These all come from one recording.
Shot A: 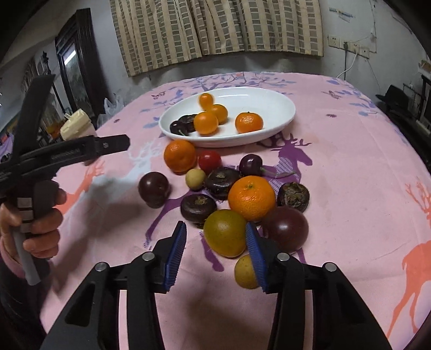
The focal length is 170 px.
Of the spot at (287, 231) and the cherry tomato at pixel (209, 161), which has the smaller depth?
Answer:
the spot at (287, 231)
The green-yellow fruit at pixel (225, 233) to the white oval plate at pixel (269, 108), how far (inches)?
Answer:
11.2 inches
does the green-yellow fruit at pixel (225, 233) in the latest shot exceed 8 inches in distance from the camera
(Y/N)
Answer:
N
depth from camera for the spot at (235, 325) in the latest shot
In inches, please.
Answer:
3.6 inches
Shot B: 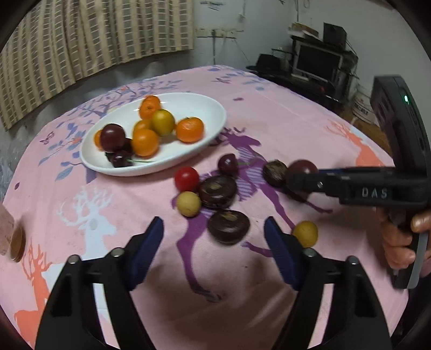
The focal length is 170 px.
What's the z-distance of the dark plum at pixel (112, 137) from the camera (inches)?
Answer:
6.7 inches
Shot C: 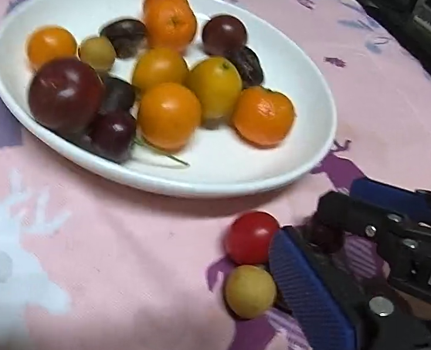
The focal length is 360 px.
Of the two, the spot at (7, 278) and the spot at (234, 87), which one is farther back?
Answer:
the spot at (234, 87)
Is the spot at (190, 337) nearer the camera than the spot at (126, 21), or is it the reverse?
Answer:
the spot at (190, 337)
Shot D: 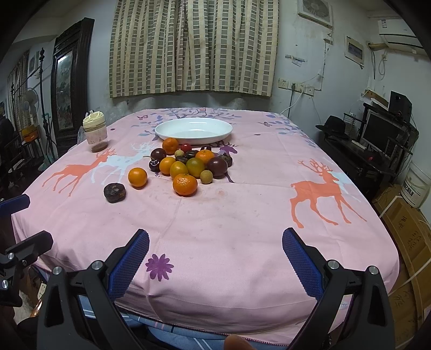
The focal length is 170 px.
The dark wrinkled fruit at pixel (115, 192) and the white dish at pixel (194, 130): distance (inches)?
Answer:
15.5 inches
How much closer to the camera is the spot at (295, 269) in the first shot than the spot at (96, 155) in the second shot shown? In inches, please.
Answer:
6.2 inches
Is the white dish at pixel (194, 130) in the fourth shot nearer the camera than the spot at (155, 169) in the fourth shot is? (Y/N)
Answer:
N
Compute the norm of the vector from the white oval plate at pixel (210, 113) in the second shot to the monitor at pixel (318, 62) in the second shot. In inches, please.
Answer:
55.0 inches
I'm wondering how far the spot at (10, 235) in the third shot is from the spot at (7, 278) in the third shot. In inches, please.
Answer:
0.9 inches
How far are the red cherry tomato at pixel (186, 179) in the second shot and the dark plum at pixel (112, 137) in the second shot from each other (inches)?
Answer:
4.2 inches
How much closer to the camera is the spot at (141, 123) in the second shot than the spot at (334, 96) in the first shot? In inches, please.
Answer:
4.9 inches
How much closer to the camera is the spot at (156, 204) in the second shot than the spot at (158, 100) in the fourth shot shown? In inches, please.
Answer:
43.2 inches
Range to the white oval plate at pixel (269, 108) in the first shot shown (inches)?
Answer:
11.9 inches
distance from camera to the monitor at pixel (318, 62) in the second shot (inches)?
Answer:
36.8 inches
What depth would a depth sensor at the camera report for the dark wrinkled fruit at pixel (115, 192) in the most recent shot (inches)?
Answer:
10.0 inches
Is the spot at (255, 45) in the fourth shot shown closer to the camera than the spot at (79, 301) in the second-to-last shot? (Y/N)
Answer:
N
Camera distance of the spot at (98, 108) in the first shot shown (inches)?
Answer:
46.2 inches
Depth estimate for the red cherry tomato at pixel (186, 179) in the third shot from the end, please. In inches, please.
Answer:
6.8 inches
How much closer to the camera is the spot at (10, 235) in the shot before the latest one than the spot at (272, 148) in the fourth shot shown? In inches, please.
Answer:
12.5 inches
